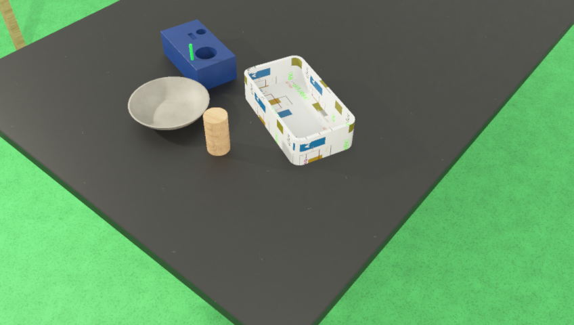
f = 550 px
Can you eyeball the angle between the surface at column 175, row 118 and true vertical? 90 degrees
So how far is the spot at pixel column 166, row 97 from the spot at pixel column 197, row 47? 133 mm
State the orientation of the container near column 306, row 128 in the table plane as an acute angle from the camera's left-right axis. 63 degrees
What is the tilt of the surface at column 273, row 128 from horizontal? 90 degrees
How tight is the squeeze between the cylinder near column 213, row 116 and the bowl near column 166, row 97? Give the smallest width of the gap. 41 mm
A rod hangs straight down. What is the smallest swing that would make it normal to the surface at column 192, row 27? 0 degrees
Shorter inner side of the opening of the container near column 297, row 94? 121 mm
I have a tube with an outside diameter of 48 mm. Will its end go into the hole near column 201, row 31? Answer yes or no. no
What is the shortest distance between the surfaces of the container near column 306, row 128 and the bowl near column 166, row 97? 79 mm
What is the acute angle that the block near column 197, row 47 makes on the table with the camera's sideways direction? 56 degrees
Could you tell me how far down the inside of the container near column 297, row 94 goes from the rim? 56 mm
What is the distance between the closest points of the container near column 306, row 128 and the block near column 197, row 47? 58 mm
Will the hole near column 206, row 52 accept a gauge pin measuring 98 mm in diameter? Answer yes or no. no
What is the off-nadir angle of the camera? 44 degrees
